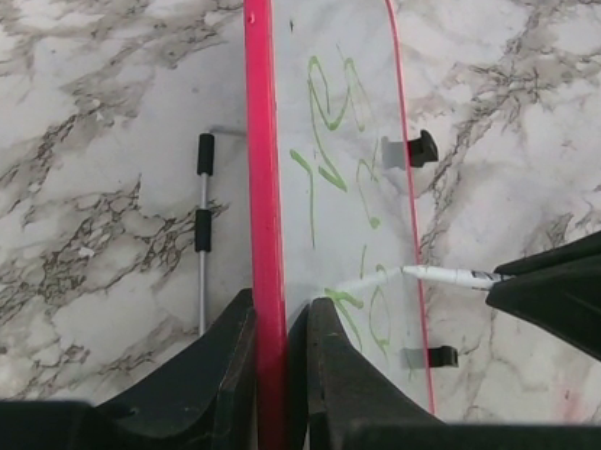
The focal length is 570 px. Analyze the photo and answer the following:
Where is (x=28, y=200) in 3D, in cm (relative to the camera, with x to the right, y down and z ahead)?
(-15.6, -1.4, 32.5)

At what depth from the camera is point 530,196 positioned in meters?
0.48

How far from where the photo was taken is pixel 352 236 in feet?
0.68

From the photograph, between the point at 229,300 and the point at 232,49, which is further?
the point at 232,49

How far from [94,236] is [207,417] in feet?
0.93

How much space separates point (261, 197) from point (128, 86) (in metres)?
0.27

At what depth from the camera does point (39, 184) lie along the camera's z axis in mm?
329

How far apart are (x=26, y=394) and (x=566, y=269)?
0.936ft

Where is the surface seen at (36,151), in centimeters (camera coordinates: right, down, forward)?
(-15.5, -4.3, 33.4)

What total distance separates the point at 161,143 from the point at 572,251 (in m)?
0.25

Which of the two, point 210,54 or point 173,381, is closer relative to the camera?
point 173,381

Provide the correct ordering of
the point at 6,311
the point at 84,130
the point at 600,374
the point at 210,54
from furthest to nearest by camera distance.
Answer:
the point at 600,374
the point at 210,54
the point at 84,130
the point at 6,311

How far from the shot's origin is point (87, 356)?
0.32 meters

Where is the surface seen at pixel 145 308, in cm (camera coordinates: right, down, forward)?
(-9.1, 5.0, 33.4)

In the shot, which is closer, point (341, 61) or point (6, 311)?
point (341, 61)

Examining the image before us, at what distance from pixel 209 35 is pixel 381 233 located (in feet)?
0.70

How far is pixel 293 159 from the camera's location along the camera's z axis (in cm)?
14.8

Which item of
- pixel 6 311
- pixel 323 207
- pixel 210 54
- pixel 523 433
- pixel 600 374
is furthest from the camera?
pixel 600 374

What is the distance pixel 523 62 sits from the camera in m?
0.52

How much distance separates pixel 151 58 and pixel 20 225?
137 millimetres

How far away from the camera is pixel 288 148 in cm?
14.5

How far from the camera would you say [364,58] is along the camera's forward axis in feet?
0.92

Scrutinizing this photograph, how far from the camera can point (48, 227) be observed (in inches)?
12.80
